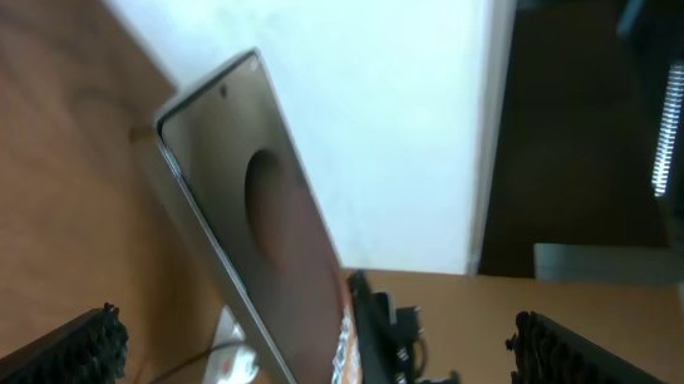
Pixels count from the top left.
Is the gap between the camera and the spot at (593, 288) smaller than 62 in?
yep
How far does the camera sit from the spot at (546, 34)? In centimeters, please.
around 120.8 cm
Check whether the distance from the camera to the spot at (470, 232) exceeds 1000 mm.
nope
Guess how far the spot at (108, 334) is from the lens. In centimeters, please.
around 8.9 cm
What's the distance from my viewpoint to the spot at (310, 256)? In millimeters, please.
around 174 mm
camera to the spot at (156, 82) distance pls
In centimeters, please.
around 46.7 cm
